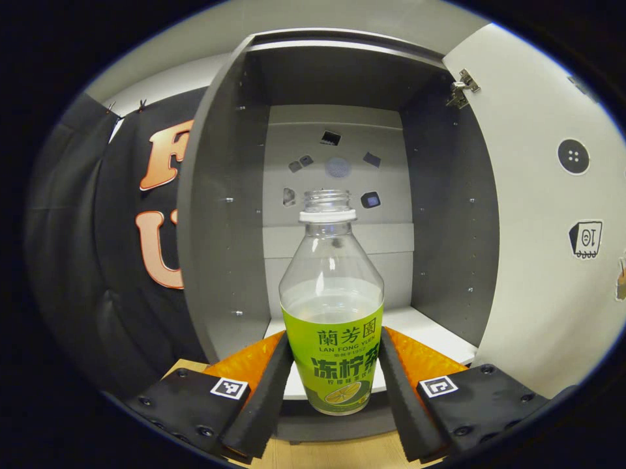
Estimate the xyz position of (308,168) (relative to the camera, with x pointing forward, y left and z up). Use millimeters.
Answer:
(455, 14, 171)

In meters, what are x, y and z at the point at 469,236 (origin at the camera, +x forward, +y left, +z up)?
(0.259, -0.243, -0.003)

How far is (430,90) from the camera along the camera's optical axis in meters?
0.29

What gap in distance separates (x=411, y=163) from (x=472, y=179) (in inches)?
8.77

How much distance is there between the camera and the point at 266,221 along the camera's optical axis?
0.45m

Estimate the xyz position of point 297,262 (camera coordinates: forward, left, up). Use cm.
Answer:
(11.4, 0.9, -1.7)

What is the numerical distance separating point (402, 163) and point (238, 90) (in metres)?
0.41

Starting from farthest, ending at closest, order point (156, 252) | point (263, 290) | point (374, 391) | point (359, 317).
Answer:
point (156, 252) > point (263, 290) > point (374, 391) > point (359, 317)

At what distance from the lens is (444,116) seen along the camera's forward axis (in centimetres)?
27.4

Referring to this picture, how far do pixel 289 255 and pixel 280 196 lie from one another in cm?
14.9

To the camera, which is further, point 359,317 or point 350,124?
point 350,124

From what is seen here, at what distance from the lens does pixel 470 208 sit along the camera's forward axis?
0.25 m

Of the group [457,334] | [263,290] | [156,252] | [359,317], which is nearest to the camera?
[359,317]

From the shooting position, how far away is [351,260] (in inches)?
4.22

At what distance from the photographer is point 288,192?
453mm

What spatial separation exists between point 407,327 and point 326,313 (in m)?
0.35

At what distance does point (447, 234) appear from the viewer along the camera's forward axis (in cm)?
32.0

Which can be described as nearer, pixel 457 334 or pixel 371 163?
pixel 457 334

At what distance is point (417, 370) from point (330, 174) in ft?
1.48

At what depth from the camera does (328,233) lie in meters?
0.11

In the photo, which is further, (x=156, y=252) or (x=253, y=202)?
(x=156, y=252)

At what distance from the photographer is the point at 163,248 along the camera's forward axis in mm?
590

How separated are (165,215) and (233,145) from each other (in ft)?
1.75
